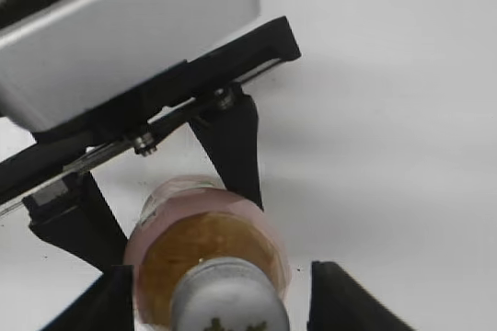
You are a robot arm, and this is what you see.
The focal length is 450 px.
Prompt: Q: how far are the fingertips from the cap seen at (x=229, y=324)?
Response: 8 millimeters

